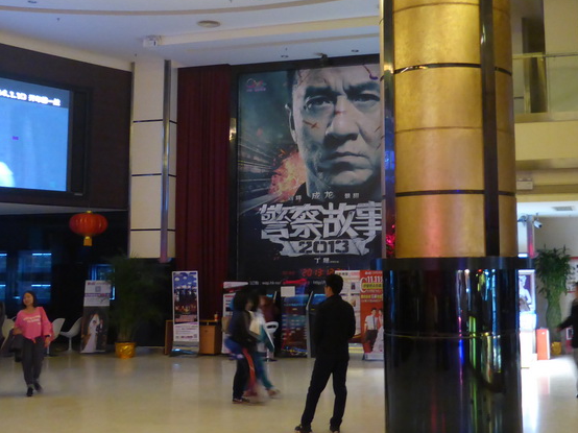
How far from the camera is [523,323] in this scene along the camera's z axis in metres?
13.0

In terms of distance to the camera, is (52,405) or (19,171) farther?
(19,171)

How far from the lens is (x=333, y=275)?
298 inches

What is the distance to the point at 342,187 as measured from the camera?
49.5 ft

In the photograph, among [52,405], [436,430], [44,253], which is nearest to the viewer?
[436,430]

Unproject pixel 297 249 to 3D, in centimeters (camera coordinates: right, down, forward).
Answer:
(18, 62, 1531)

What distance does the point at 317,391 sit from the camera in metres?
7.19

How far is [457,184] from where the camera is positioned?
624 cm

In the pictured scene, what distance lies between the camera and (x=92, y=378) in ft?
39.9

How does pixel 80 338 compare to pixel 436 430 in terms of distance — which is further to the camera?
pixel 80 338

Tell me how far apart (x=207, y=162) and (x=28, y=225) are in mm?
3855

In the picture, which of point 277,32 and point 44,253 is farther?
point 44,253

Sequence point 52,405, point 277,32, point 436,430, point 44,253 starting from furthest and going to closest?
1. point 44,253
2. point 277,32
3. point 52,405
4. point 436,430

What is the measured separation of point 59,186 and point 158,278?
2.44 meters

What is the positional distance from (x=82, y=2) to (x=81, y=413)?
6631mm

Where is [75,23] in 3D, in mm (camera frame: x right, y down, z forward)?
(-3538, -3234, 13840)

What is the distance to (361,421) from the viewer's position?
800cm

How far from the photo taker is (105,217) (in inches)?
646

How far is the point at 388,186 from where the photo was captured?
6598 mm

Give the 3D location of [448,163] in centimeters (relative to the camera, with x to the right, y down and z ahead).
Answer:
(125, -42, 625)

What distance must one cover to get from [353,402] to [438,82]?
4.32 m

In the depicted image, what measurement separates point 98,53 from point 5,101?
2189mm

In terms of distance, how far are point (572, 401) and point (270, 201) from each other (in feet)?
26.0
